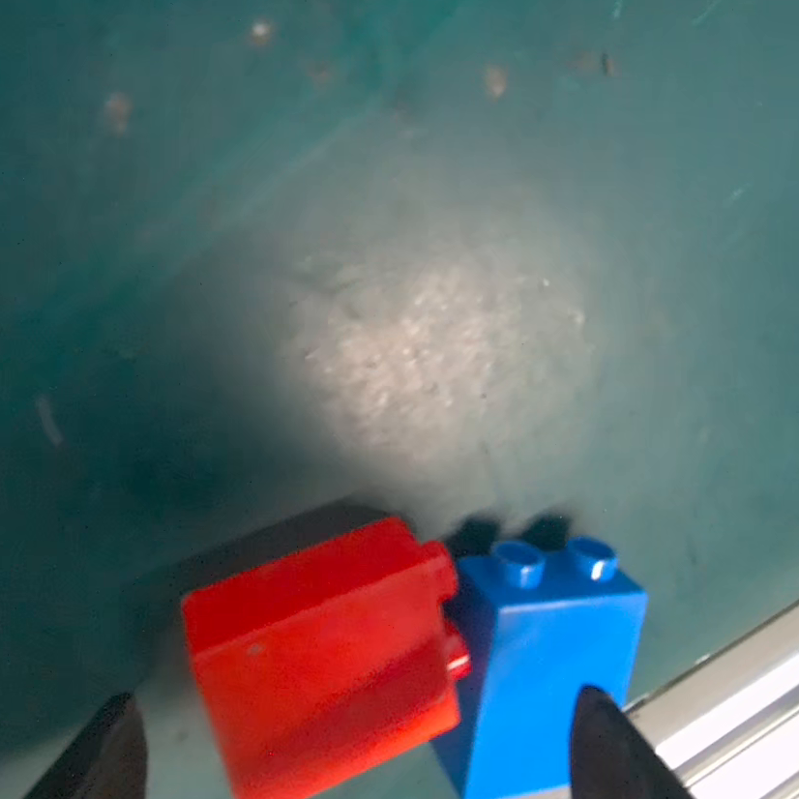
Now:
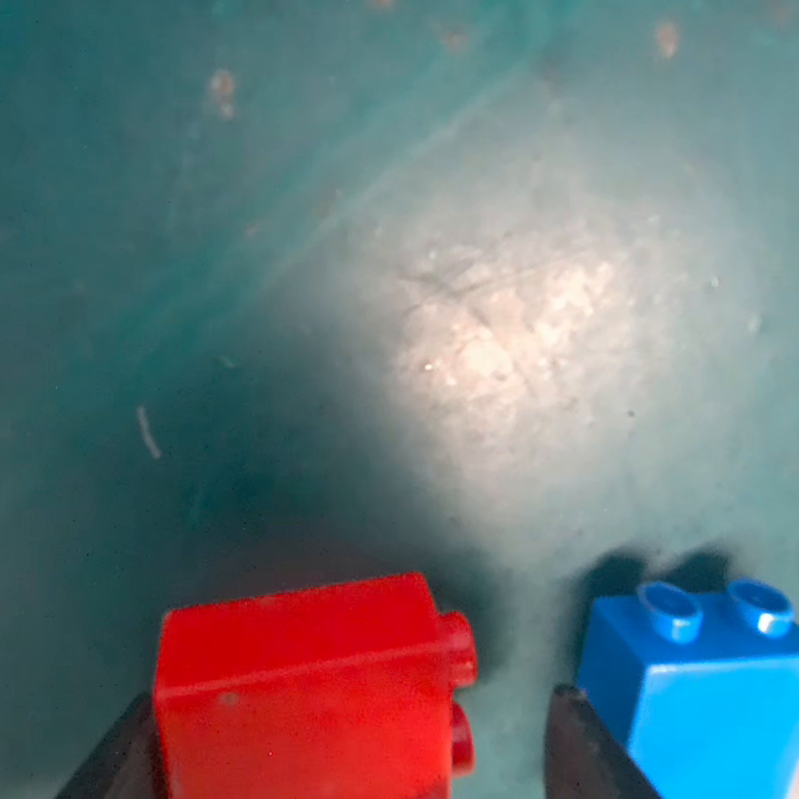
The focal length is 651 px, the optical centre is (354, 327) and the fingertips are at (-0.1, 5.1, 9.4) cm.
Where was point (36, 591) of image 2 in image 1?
out of view
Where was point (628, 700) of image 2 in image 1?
[485, 640]
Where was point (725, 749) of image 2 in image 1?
[564, 674]
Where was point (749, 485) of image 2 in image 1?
[583, 455]
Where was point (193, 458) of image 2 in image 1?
[93, 444]
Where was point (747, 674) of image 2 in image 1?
[580, 612]
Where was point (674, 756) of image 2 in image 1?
[524, 684]
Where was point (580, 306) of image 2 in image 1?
[436, 303]
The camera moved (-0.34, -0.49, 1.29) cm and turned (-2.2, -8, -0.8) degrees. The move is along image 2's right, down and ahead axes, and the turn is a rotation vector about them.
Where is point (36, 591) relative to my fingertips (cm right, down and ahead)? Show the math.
Match in image 1: out of view, so can't triangulate
Depth by eye ≈ 9.1 cm
Right of the camera ≈ -4.4 cm
Down from the camera ≈ 3.4 cm
From the fingertips = (right, down, depth) − fingertips = (-4.4, 3.4, 9.1) − (-0.1, 5.1, 9.4) = (-4.3, -1.7, -0.3) cm
Between the fingers? maybe
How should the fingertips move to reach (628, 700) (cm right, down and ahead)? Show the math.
Match in image 1: (485, 640)
Lens distortion: small
With the camera's turn undone = (485, 640) rotated by (2.2, 8, 0.8) degrees = (575, 623)
Parallax in y = 623 − 700 = -77 px
Pixels from centre = 623 − 327 = 296 px
Depth = (focal length × move down − pixels from centre × move ahead) / parallax = (651 × (-0.49) − 296 × 1.29) / (-77) = (-318.99 − 381.84) / (-77) = -700.83 / (-77) = 9.1 cm
Right of the camera ≈ 3.8 cm
Down from the camera ≈ 4.9 cm
From the fingertips = (right, down, depth) − fingertips = (3.8, 4.9, 9.1) − (-0.1, 5.1, 9.4) = (3.9, -0.2, -0.3) cm
Between the fingers? maybe
